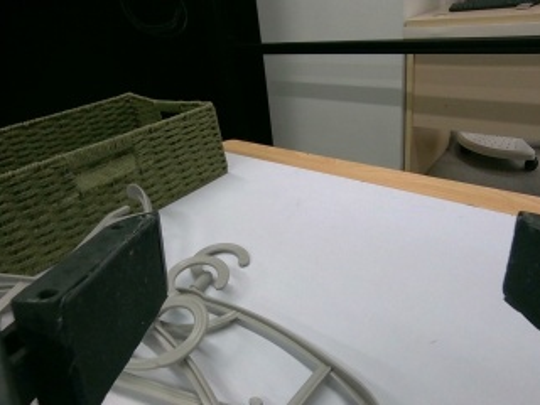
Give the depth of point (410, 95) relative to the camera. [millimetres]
1459 mm

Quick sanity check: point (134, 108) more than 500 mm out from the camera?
yes

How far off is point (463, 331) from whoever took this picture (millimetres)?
283 mm

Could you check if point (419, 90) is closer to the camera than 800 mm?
no

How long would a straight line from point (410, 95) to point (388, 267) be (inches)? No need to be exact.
51 in

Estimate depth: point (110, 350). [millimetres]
73 mm

